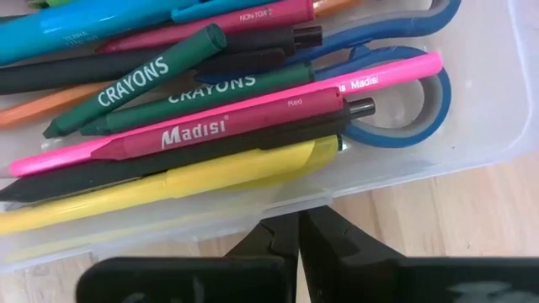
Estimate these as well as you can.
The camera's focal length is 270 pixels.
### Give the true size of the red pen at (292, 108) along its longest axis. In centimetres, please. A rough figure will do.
8 centimetres

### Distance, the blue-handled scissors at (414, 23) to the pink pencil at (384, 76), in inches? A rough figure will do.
1 inch

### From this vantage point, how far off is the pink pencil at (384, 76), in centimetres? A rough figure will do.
9 centimetres

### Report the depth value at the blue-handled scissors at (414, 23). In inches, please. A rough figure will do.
4 inches

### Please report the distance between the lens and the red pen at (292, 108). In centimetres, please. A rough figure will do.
8 centimetres

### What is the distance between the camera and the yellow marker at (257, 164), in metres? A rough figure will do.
0.08 metres

